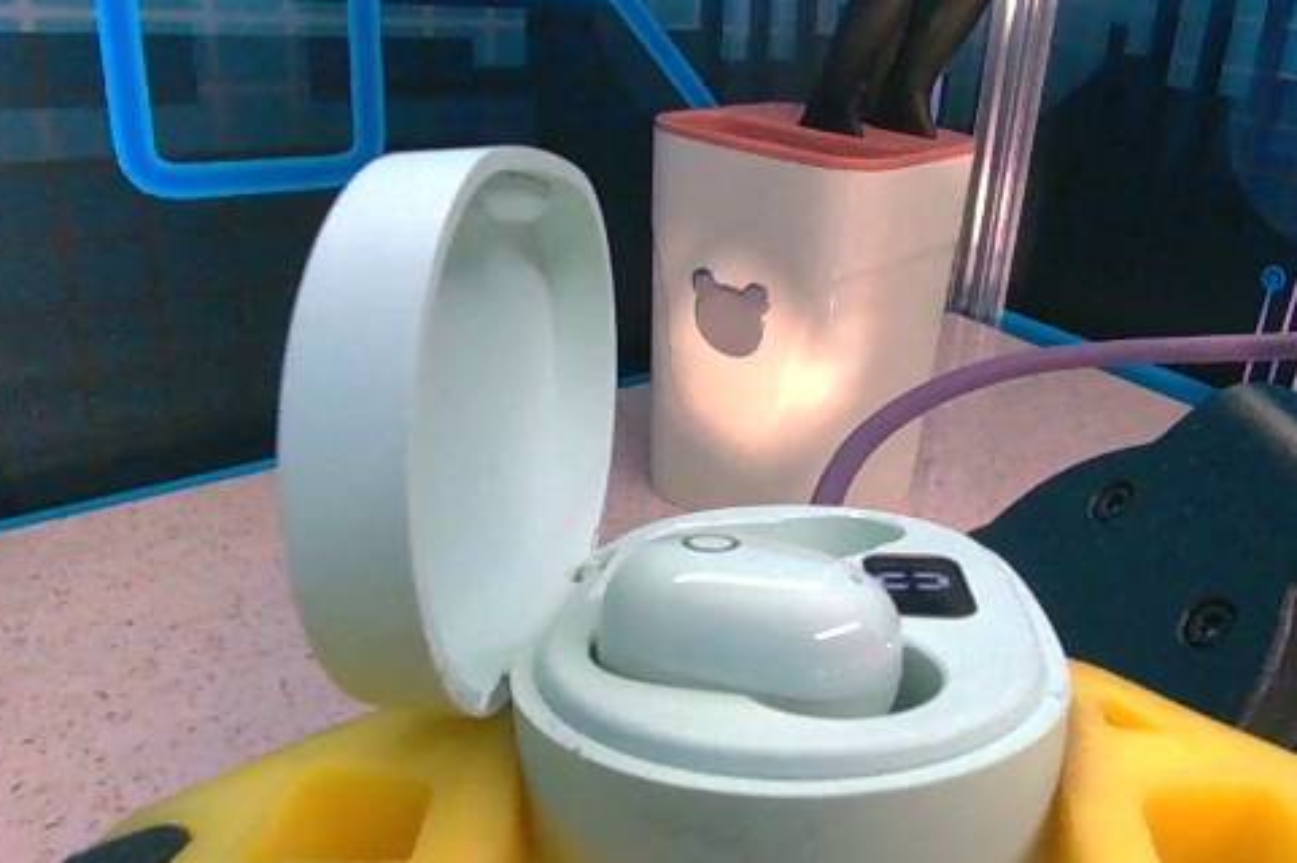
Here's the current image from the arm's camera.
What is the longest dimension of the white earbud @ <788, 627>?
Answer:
Roughly 0.020 m
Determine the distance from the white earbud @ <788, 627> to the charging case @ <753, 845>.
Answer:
Roughly 0.013 m
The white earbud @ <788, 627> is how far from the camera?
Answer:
Roughly 0.065 m
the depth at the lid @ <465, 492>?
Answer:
Roughly 0.079 m
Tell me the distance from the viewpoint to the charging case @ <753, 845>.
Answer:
Roughly 0.057 m
